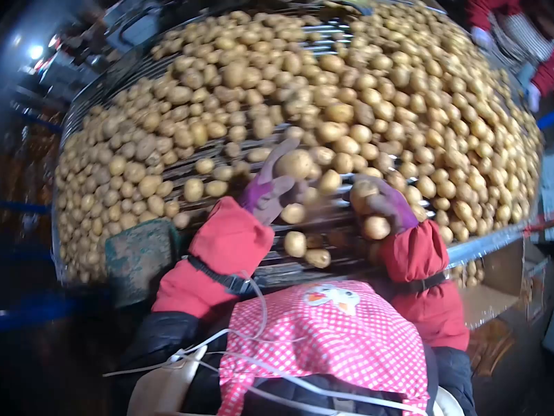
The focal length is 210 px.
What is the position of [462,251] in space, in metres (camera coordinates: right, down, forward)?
(0.463, 0.108, 0.378)

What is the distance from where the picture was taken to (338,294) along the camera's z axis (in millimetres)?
234

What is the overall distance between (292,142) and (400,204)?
19.7cm

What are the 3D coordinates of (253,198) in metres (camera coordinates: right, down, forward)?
(-0.035, -0.014, 0.316)

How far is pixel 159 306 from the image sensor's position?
0.268 metres

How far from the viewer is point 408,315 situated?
24.8 centimetres

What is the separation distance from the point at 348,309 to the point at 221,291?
0.199m

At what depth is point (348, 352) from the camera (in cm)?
13.0

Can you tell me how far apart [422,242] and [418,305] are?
0.098 meters

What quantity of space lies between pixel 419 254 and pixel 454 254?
253mm

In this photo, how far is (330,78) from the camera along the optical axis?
1.495 feet

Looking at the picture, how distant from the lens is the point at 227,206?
32.5cm

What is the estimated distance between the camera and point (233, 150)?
479 mm

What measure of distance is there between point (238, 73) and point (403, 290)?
1.881ft

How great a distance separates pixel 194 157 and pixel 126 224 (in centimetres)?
26.3

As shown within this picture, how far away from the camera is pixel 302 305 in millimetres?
190

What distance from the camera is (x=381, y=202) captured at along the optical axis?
0.287 meters

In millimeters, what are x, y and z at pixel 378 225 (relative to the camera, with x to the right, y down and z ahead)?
(154, 26, 297)
